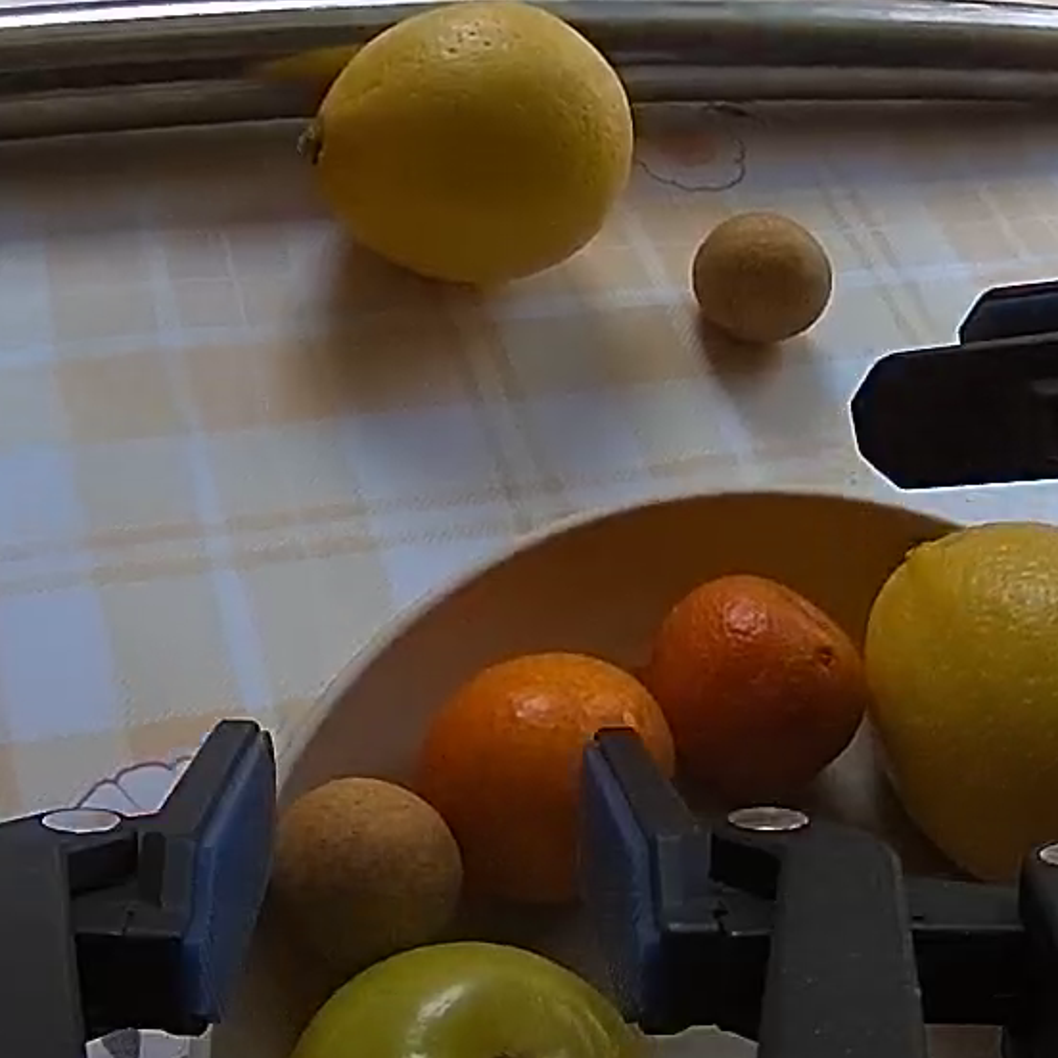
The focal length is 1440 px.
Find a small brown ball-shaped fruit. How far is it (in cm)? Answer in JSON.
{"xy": [758, 276], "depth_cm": 28.4}
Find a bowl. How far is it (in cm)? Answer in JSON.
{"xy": [589, 589], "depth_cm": 22.8}
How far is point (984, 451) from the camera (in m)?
0.175
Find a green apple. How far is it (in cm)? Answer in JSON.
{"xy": [449, 1055], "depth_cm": 15.6}
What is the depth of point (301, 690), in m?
0.231
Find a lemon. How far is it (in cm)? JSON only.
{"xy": [1035, 683], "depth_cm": 19.8}
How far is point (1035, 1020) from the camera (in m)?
0.084
